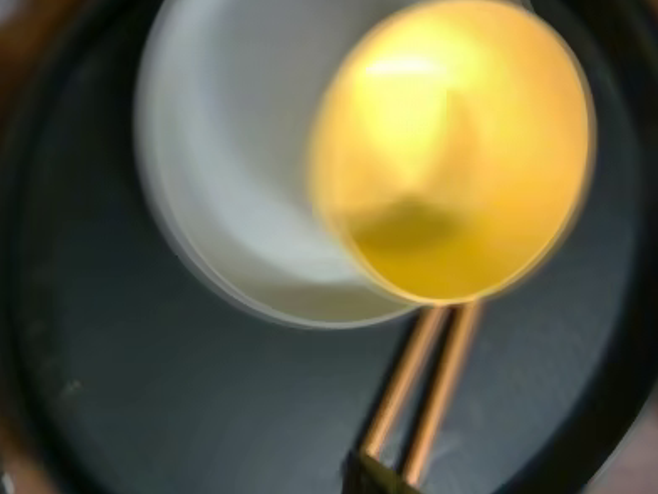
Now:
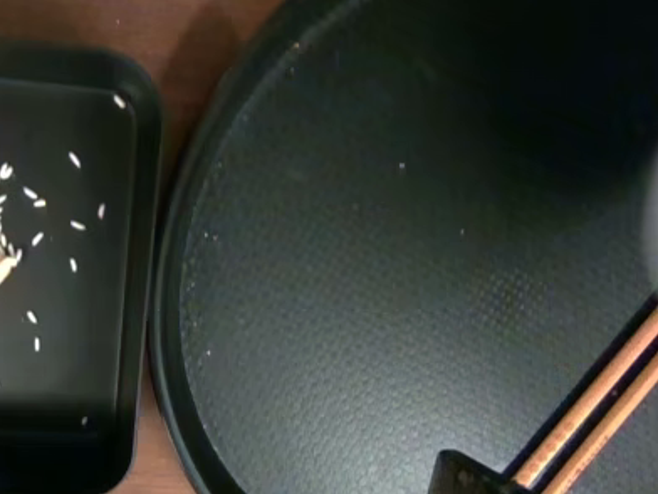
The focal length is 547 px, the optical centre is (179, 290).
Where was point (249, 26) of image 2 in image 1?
[34, 57]
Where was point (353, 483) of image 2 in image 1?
[249, 480]
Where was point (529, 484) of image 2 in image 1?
[419, 445]
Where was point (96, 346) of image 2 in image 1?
out of view
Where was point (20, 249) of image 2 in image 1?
out of view
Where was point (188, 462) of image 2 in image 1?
out of view
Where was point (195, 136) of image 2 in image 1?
out of view
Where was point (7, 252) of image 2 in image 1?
out of view
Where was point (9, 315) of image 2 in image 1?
out of view
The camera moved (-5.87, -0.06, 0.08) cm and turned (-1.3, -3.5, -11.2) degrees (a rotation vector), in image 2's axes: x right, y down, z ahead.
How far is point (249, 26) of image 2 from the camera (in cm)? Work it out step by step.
In image 1: (34, 57)
Lens distortion: small
With the camera's turn undone = (34, 57) rotated by (1.3, 3.5, 11.2) degrees = (117, 25)
Disparity in x = 117 − 249 = -132 px
Pixels from centre = 117 − 179 = -62 px
Depth = (focal length × move right − pixels from centre × move ahead) ÷ disparity = (547 × (-5.87) − (-62) × 0.08) ÷ (-132) = (-3210.89 − (-4.96)) ÷ (-132) = -3205.93 ÷ (-132) = 24.3 cm
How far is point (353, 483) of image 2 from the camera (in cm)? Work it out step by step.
In image 1: (249, 480)
Lens distortion: small
With the camera's turn undone = (249, 480) rotated by (1.3, 3.5, 11.2) degrees = (245, 481)
Disparity in x = 245 − 353 = -108 px
Pixels from centre = 245 − 179 = 66 px
Depth = (focal length × move right − pixels from centre × move ahead) ÷ disparity = (547 × (-5.87) − 66 × 0.08) ÷ (-108) = (-3210.89 − 5.28) ÷ (-108) = -3216.17 ÷ (-108) = 29.8 cm
